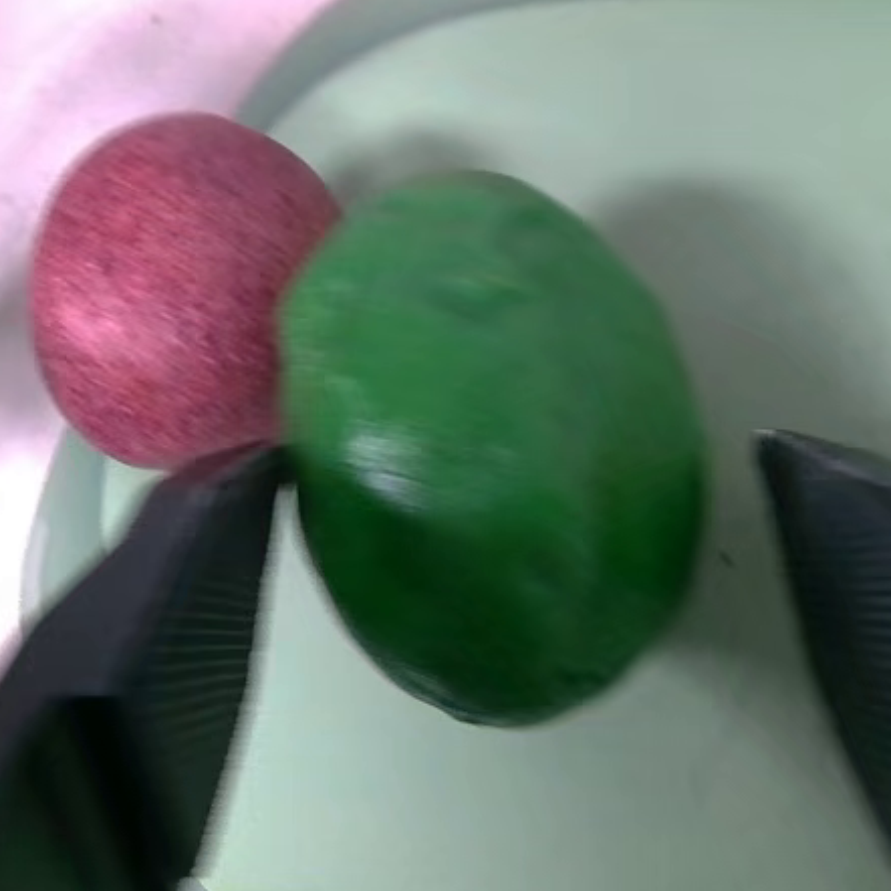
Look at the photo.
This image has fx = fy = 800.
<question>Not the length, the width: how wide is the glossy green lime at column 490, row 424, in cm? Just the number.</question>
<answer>4.5</answer>
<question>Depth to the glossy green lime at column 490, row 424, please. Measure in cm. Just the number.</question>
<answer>7.8</answer>
